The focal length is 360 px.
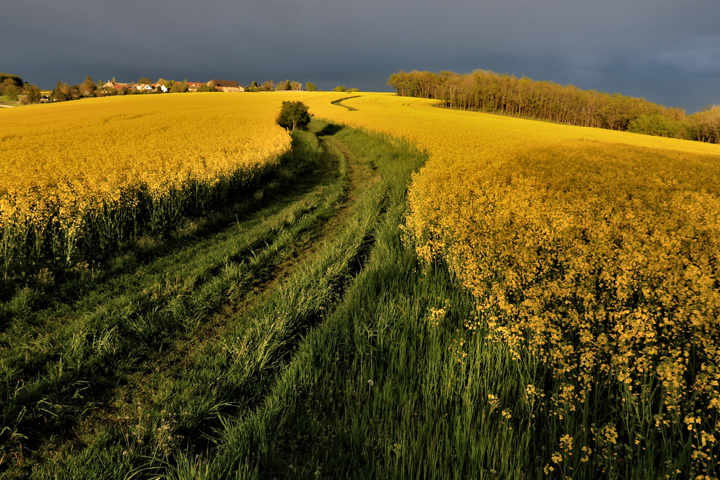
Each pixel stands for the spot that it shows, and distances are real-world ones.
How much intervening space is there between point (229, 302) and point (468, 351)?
11.3 ft

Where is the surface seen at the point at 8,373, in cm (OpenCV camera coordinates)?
(-360, 137, 315)

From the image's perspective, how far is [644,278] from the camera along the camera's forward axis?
13.0 feet

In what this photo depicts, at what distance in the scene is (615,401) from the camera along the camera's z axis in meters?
3.03

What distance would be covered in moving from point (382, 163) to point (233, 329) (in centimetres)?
1321

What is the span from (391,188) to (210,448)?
10326mm

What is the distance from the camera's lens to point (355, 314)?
14.7 feet

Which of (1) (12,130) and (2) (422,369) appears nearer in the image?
(2) (422,369)

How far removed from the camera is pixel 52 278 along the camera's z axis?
16.7 feet

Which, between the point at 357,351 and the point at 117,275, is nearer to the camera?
the point at 357,351

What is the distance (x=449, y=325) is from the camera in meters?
4.25

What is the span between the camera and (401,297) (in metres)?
4.79

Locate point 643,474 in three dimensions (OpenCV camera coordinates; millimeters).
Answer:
(1675, 1416, 2444)

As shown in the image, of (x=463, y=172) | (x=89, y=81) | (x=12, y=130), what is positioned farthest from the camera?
(x=89, y=81)

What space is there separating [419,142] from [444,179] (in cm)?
1023

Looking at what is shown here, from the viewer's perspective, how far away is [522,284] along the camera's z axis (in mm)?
4145

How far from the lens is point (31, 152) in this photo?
36.7 ft

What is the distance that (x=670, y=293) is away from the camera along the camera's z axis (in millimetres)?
3537

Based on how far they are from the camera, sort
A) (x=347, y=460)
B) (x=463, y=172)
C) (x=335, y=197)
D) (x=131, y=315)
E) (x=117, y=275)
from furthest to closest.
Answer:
1. (x=335, y=197)
2. (x=463, y=172)
3. (x=117, y=275)
4. (x=131, y=315)
5. (x=347, y=460)

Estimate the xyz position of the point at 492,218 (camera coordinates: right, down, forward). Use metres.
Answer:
(1.98, -0.34, 5.89)

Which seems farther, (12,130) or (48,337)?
(12,130)

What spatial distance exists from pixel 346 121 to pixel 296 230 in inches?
1107

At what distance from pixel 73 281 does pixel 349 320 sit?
4763mm
